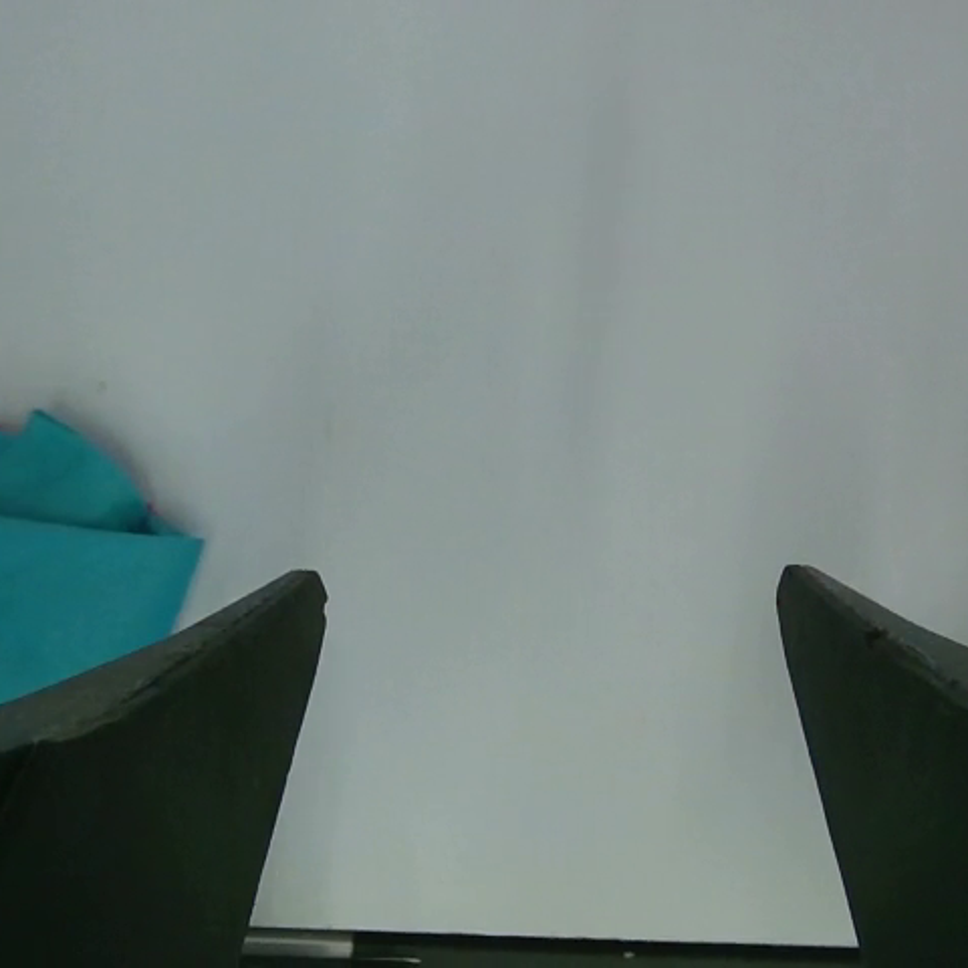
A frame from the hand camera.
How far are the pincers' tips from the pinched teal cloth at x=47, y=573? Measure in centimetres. The gap is 37.2cm.
